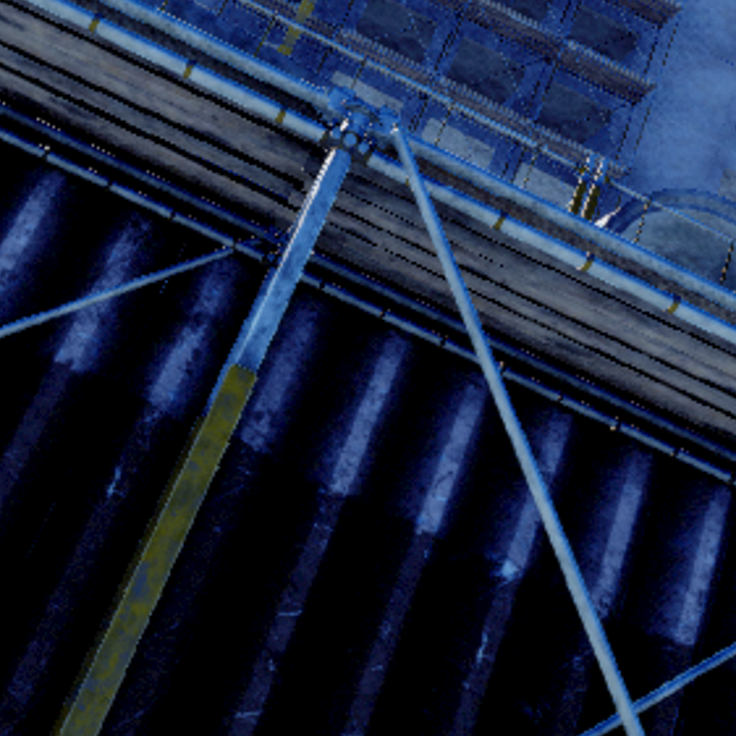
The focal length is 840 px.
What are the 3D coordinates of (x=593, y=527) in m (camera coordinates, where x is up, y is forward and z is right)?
(-0.83, 4.71, 1.19)

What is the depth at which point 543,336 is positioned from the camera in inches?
167

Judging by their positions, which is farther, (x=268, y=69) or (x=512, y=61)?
(x=512, y=61)

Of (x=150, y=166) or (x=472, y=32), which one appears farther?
(x=472, y=32)

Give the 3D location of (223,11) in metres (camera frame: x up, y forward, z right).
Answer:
(13.49, 30.18, -5.46)

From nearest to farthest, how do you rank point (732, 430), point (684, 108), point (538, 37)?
point (732, 430) < point (538, 37) < point (684, 108)

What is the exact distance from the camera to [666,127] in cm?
3441

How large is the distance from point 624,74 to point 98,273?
32453 mm

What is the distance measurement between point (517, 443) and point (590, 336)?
4.74 feet

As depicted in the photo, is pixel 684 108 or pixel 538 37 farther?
pixel 684 108

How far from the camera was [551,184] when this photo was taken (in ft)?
112

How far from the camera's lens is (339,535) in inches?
170

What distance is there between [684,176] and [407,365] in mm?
33123

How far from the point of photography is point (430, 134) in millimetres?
33804

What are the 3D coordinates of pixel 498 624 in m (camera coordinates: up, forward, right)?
(-1.27, 4.42, 0.64)

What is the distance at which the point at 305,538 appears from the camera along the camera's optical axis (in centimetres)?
424

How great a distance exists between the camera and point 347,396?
4.47 m

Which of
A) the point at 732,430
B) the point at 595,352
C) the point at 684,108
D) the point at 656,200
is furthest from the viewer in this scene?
the point at 684,108

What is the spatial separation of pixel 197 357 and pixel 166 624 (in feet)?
4.20

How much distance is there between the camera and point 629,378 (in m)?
4.33

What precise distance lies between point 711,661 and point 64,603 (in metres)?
3.26

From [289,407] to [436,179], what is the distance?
1657mm

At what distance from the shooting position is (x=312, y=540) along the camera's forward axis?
4242 millimetres
